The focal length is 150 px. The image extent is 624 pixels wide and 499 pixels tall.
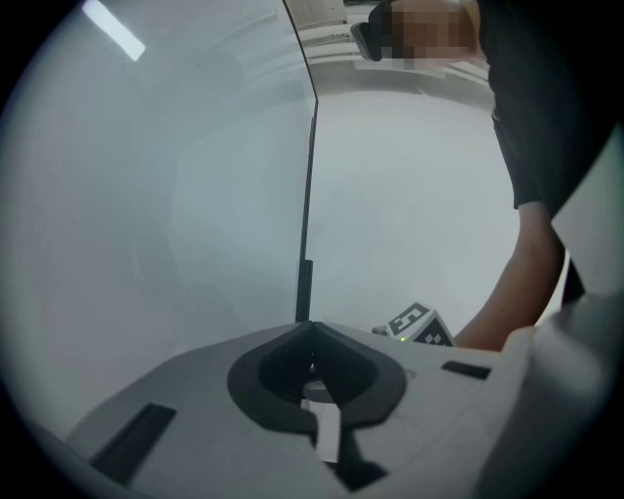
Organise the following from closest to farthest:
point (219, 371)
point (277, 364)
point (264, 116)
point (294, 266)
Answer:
1. point (219, 371)
2. point (277, 364)
3. point (264, 116)
4. point (294, 266)

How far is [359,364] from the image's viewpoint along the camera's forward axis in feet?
0.19

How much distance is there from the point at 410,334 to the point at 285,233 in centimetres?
20.5

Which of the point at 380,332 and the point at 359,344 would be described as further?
the point at 380,332

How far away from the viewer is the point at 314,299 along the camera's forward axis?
0.29 meters

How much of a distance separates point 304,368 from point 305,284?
0.20 meters

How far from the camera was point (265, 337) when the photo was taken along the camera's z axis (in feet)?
0.25

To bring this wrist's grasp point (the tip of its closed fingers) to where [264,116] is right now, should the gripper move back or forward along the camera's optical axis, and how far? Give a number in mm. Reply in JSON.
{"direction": "forward", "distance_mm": 38}

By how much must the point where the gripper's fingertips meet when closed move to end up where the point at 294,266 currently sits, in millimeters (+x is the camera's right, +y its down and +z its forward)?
(-39, -23, 146)

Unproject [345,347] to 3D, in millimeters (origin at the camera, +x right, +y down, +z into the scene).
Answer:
(18, 53, 70)

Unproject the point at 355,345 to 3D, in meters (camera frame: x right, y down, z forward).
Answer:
(0.023, 0.052, 0.069)

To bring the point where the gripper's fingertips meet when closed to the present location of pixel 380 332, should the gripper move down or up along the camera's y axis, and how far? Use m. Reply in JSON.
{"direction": "down", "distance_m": 0.065}

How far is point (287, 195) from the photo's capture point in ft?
0.73

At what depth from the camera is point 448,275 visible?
27.2 centimetres

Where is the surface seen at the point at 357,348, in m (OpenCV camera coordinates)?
(0.023, 0.051, 0.066)

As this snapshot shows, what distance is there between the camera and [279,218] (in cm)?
20.3

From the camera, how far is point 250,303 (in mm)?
144

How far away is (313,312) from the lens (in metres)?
0.28

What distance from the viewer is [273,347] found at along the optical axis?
6.6 cm

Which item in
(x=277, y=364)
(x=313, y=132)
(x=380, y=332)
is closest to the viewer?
(x=277, y=364)

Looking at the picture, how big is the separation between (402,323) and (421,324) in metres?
0.04

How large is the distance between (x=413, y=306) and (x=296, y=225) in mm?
223

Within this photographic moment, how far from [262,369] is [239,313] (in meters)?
0.09

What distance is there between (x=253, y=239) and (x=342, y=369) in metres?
0.14

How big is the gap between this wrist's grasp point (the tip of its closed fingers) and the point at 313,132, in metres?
0.46

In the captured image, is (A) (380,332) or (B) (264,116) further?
(A) (380,332)

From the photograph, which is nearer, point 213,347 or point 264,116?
point 213,347
